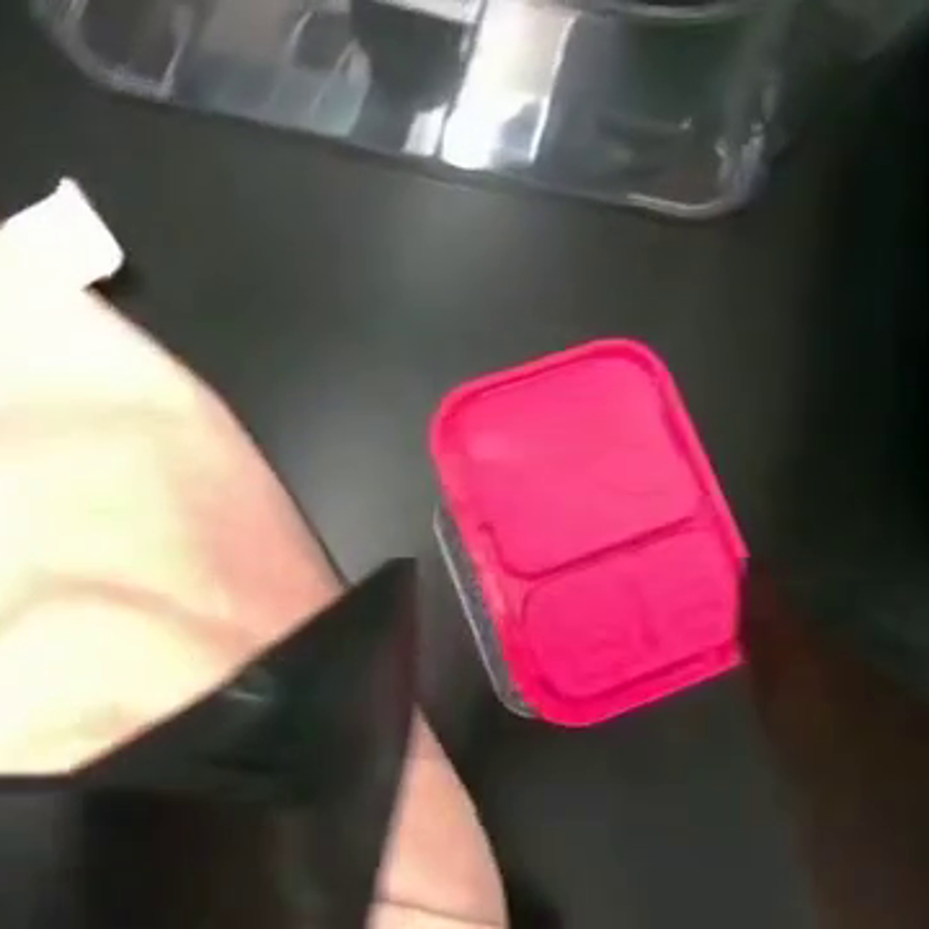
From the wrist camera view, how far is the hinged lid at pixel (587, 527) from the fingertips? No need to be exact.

Approx. 0.04 m

